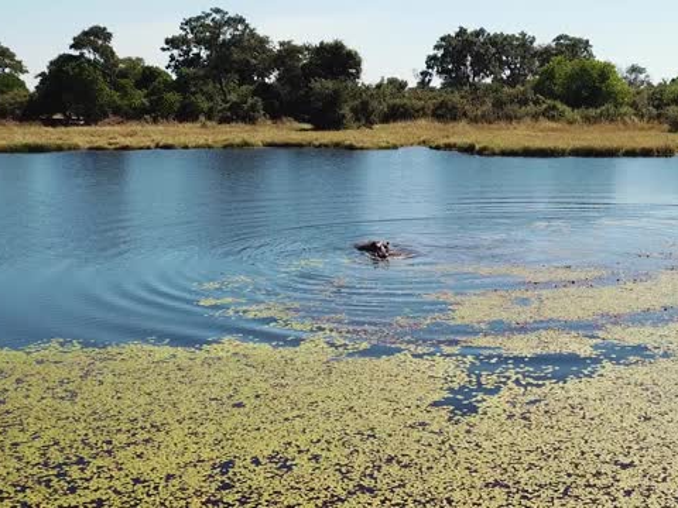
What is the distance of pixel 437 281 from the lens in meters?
14.6

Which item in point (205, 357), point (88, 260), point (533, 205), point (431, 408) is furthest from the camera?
point (533, 205)

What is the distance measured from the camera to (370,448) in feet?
25.4

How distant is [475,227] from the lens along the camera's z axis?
2059 cm

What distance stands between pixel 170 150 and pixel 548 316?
4005cm

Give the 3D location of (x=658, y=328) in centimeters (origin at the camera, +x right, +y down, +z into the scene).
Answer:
(418, 97, 1135)

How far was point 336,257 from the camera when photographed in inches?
673

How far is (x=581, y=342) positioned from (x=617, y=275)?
4.38 meters

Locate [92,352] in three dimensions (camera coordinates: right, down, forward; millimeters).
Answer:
(-3024, 1205, 10877)

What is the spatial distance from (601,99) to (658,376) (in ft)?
234

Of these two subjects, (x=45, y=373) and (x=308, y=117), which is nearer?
(x=45, y=373)

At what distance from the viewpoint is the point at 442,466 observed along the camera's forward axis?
23.9 feet

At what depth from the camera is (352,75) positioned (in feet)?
223

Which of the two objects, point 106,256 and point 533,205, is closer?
point 106,256

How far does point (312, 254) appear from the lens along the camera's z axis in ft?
57.1

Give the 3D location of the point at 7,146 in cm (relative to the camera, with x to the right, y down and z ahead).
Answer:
(-1771, -578, 4753)

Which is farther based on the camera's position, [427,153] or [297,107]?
[297,107]

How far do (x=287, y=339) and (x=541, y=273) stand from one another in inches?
229

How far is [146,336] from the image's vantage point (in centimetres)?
1152

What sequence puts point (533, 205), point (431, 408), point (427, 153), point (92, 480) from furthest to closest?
point (427, 153) → point (533, 205) → point (431, 408) → point (92, 480)

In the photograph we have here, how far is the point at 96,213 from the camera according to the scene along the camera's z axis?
77.9ft

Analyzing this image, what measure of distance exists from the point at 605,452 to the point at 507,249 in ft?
34.3

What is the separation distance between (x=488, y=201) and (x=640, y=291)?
12.0m
